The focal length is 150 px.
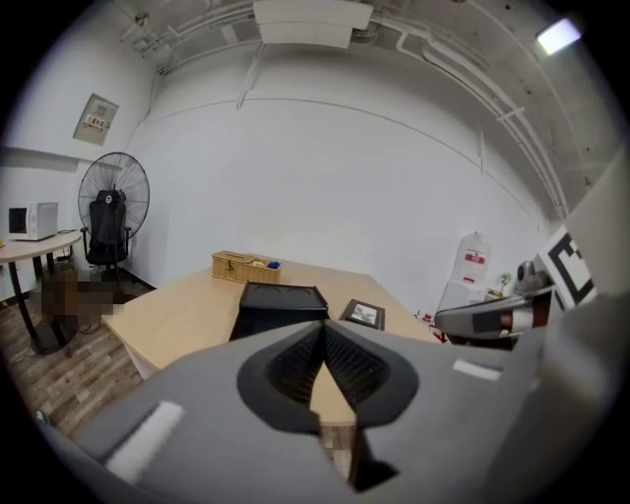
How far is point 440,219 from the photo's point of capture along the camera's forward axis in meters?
1.083

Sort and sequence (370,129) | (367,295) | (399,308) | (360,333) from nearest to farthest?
(360,333), (399,308), (367,295), (370,129)

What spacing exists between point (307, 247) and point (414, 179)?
1.053 m

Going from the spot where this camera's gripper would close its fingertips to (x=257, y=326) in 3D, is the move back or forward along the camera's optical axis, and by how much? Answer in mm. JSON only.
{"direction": "forward", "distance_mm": 238}

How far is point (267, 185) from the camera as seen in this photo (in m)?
1.045

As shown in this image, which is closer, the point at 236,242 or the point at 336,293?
the point at 336,293

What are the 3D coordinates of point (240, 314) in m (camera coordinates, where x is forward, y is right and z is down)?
(0.323, -0.186, 0.155)

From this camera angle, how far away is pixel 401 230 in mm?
1099

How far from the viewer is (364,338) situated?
7.6cm

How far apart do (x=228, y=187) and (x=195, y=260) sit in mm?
726

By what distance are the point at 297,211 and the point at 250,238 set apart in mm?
429

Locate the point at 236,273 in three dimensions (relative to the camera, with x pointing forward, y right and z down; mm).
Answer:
(582, -340, 93)

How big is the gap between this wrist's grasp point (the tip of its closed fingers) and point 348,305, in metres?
0.484

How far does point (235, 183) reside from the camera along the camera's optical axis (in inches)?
40.96

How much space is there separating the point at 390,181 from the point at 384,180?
0.051 metres

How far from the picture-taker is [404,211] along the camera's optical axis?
3.525 ft

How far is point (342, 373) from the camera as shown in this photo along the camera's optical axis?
80 millimetres

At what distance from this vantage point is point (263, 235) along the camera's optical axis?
1.101 meters

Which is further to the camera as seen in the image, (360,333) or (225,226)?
(225,226)

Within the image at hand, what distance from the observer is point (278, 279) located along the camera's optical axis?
62.9cm

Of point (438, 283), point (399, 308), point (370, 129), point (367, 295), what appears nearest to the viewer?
point (399, 308)

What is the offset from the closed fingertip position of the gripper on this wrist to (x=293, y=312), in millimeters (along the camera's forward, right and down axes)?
(265, -69, 110)

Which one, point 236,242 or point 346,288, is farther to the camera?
point 236,242

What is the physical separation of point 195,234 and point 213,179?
507 mm

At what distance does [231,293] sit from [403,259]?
122.0 cm

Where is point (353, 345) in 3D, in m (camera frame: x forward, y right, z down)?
(0.074, 0.021, 0.053)

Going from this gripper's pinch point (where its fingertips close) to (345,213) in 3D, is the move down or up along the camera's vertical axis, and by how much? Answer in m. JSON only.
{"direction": "up", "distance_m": 0.338}
